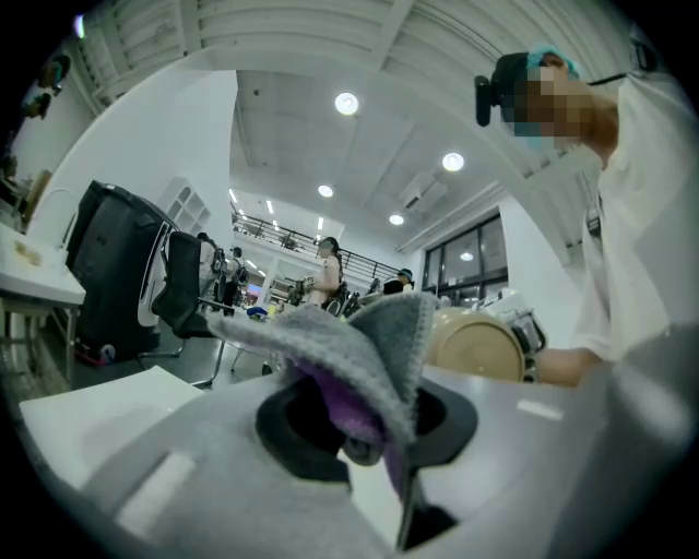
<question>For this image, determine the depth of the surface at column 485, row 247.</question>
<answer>Depth: 403.5 centimeters.</answer>
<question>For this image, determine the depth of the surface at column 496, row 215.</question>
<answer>Depth: 374.3 centimeters.</answer>
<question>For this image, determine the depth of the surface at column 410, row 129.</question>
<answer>Depth: 361.3 centimeters.</answer>
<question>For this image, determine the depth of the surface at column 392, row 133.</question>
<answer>Depth: 388.4 centimeters.</answer>
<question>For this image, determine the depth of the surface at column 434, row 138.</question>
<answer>Depth: 350.6 centimeters.</answer>
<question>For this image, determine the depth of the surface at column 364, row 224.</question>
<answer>Depth: 713.7 centimeters.</answer>
